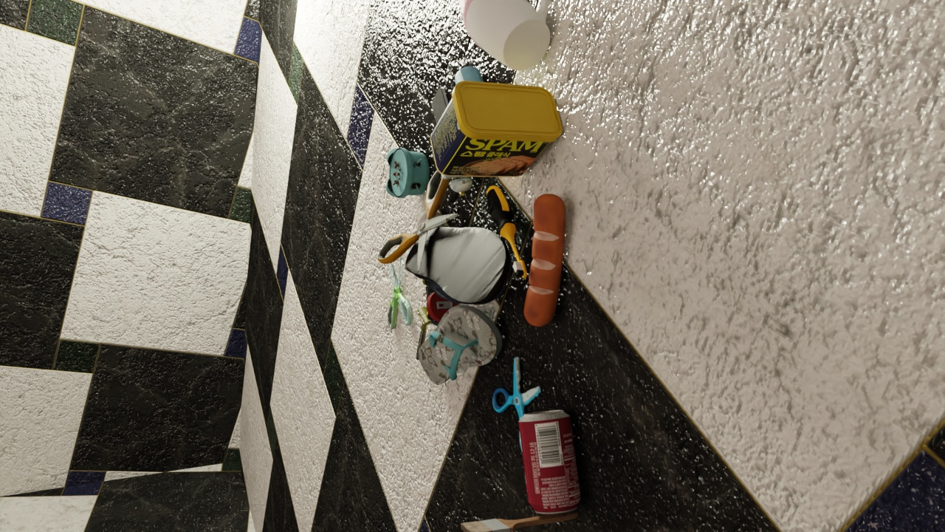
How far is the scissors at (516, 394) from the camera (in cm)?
93.7
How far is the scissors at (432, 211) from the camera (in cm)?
107.8
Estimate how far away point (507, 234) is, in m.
0.882
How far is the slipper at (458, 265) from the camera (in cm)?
98.9
